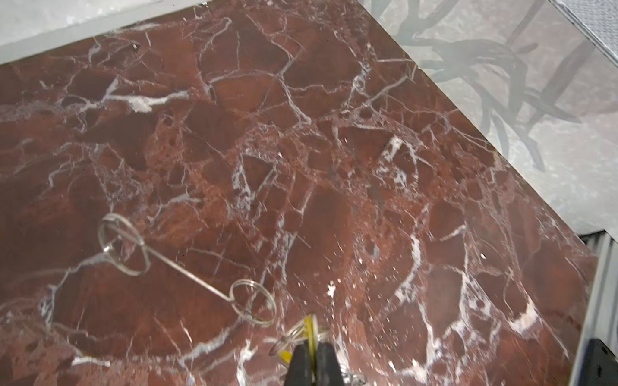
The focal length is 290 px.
Question: Give me the range from the camera to point <381, 368>.
Answer: That's 31.0 centimeters.

Question: What's farther from the viewpoint: point <129, 146> or point <570, 309>?
Answer: Farther: point <570, 309>

Question: Q: distance between point <357, 209> and point <129, 146>?
Answer: About 27.1 centimeters, straight-line.

Question: How far away from the viewer does point <357, 209> sit?
Answer: I'd say 37.7 centimeters.

Question: Which is more close to camera, point <562, 317> or point <407, 329>?
Answer: Pretty sure it's point <407, 329>.

Question: Guess how far point <169, 142> is from the lens.
Answer: 33.2 centimeters.

